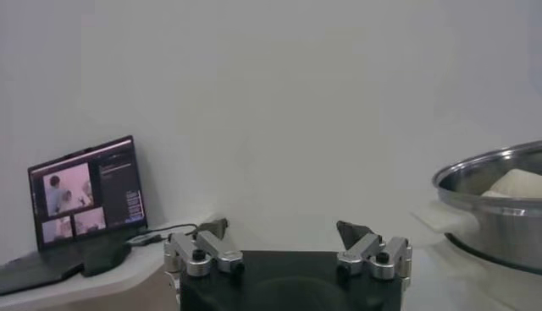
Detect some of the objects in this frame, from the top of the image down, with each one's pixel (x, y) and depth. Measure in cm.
- white object: [517, 182], 39.4 cm
- black laptop: [87, 200], 78.1 cm
- white object: [439, 217], 33.6 cm
- metal pot: [505, 231], 27.9 cm
- black computer mouse: [104, 259], 48.2 cm

